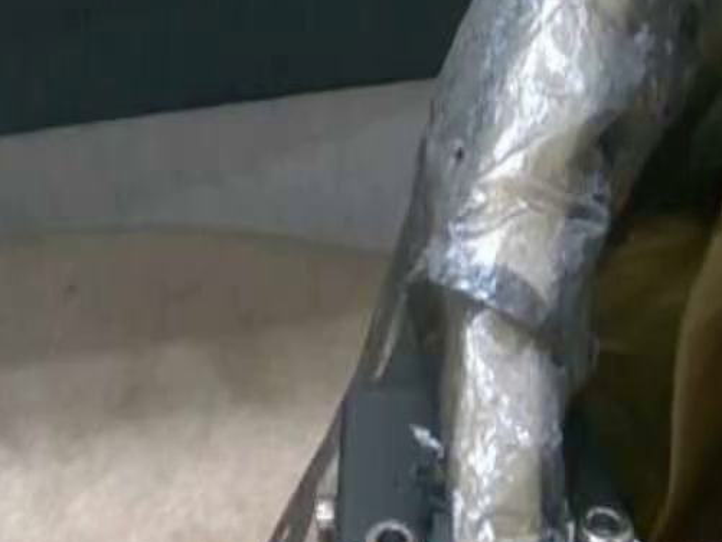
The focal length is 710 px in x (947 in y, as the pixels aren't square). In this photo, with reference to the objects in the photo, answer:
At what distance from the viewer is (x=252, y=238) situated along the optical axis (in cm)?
66.9

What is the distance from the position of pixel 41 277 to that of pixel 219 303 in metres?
0.183

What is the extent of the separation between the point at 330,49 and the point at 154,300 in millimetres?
266

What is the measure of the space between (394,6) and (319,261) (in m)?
0.227

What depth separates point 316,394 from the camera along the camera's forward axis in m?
0.567

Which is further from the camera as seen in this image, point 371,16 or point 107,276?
point 107,276

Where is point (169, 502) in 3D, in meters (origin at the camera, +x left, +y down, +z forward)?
(0.147, 0.132, 0.526)

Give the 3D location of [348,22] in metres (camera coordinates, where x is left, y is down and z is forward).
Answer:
(0.009, -0.118, 0.466)

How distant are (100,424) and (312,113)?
257mm

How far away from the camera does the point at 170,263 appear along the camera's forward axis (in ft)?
2.174

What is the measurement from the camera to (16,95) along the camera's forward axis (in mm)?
493

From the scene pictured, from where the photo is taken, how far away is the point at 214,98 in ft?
1.637

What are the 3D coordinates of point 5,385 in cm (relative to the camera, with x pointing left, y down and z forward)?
(31.0, 7.5, 60.3)

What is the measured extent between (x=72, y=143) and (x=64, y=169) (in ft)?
0.099

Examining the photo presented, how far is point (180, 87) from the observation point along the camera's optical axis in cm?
49.1

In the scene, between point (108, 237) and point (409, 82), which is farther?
point (108, 237)

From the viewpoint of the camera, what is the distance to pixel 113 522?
1.708 ft

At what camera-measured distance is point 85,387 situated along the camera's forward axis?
1.945 feet

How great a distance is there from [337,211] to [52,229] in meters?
0.295

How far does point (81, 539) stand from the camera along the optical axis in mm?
514
